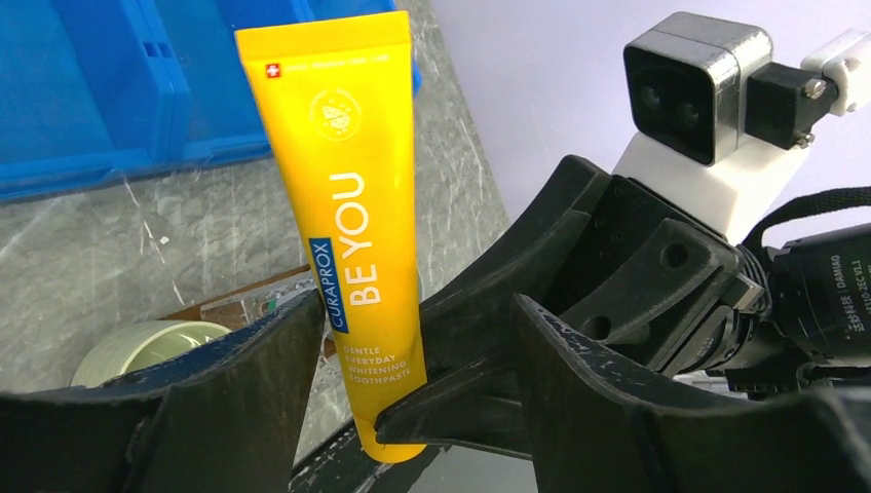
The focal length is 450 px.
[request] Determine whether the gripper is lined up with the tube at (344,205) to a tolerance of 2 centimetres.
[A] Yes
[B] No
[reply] B
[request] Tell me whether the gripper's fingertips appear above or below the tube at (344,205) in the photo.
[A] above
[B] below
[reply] B
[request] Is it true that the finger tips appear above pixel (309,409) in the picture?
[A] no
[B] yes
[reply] B
